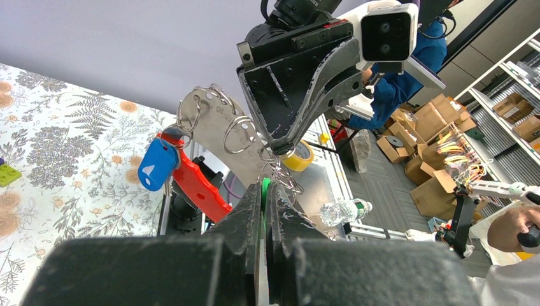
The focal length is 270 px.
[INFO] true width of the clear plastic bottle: 5.8 cm
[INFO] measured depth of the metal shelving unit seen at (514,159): 324.6 cm
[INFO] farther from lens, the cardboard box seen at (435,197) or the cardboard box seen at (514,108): The cardboard box seen at (514,108)
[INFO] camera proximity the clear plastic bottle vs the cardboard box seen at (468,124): The clear plastic bottle
